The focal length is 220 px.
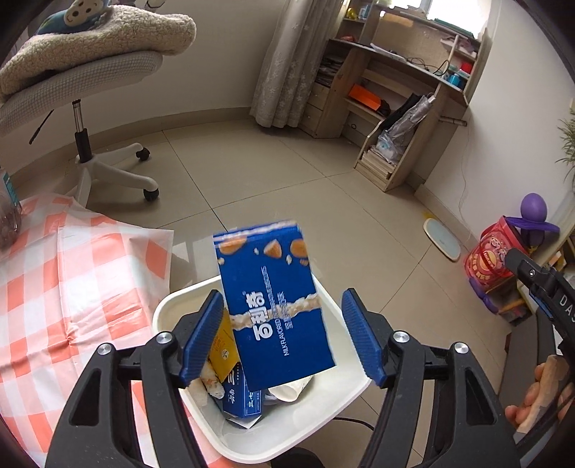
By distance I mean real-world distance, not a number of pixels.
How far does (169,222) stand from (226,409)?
0.55 meters

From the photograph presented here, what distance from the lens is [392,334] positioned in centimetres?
7.4

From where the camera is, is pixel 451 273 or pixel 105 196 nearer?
pixel 105 196

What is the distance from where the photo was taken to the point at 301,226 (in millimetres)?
770

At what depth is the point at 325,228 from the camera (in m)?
0.80

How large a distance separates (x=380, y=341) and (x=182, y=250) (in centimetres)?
60.8

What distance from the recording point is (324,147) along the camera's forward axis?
130.1 cm

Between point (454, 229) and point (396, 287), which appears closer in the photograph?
point (396, 287)

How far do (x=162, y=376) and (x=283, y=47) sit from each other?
1298 mm

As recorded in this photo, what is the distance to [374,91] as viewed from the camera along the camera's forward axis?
1171 mm

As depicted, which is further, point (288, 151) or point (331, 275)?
point (288, 151)

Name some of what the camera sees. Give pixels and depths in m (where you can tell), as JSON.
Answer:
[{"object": "white office chair", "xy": [82, 144]}, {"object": "small blue box", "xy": [244, 396], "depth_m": 0.290}, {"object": "red-checked cloth", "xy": [65, 288]}, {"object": "white trash bin", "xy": [345, 396], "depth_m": 0.213}, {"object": "blue biscuit box", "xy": [275, 306], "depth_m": 0.109}, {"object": "yellow wrapper", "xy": [223, 351], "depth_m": 0.331}]

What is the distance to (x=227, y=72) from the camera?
3.298 feet

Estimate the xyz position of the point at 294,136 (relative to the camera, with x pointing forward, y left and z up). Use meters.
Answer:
(1.297, -0.071, 0.645)

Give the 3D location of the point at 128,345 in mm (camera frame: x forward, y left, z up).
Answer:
(184, 175, -120)

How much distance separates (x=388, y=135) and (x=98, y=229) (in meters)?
1.20

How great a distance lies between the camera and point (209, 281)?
10.38 inches

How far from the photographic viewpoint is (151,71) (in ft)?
1.11
